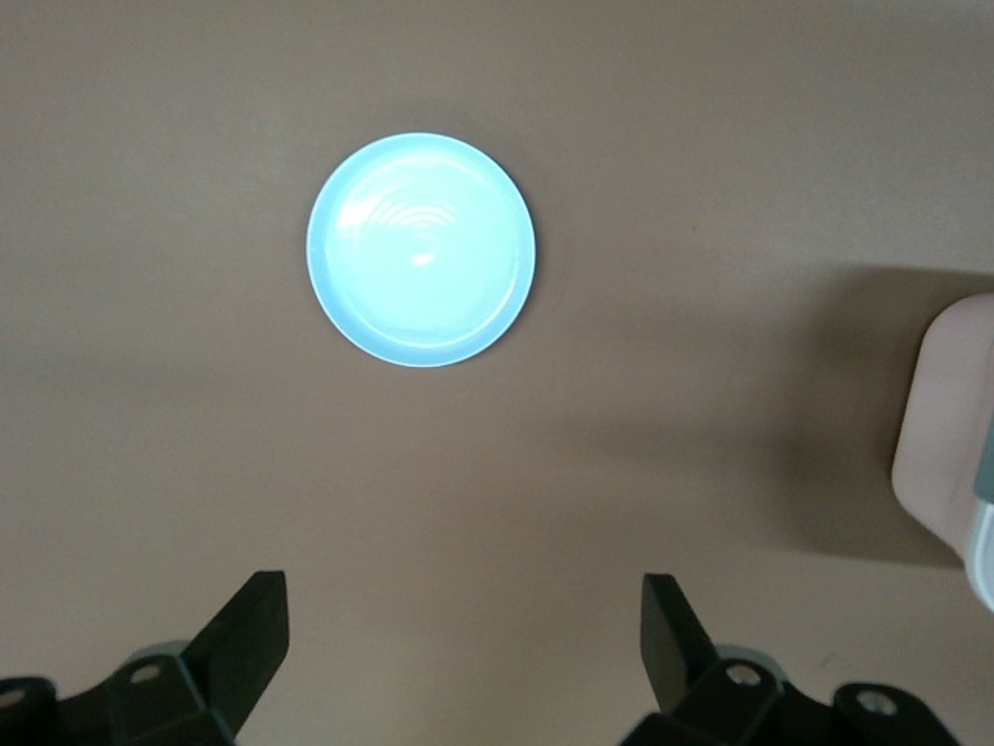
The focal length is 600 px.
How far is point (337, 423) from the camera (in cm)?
53.4
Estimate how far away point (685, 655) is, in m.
0.115
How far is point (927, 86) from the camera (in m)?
0.462
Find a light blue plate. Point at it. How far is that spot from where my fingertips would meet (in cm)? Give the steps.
Where the fingertips would meet: pixel (464, 607), depth ≈ 16.4 cm
Light blue plate: pixel (420, 232), depth ≈ 49.4 cm
Ahead = object depth - fingertip depth = 49.4 - 16.4 = 33.0 cm
Right of the fingertips ≈ -5.7 cm
Down from the fingertips ≈ -18.3 cm
Total distance = √(ahead² + right² + down²) = √(33.0² + (-5.7)² + (-18.3)²) = 38.2 cm
